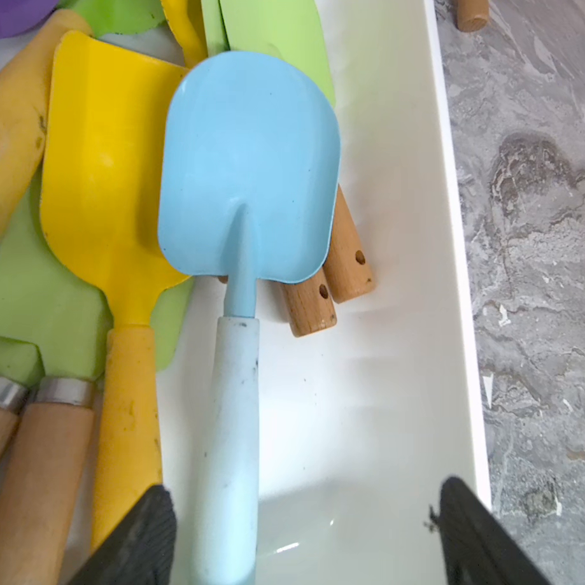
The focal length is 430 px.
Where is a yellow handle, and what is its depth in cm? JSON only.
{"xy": [128, 435], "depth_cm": 14.6}
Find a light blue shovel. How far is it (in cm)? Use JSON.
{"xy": [251, 128], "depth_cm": 16.7}
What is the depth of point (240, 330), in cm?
16.2
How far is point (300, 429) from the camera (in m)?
0.204
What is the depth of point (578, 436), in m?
0.308
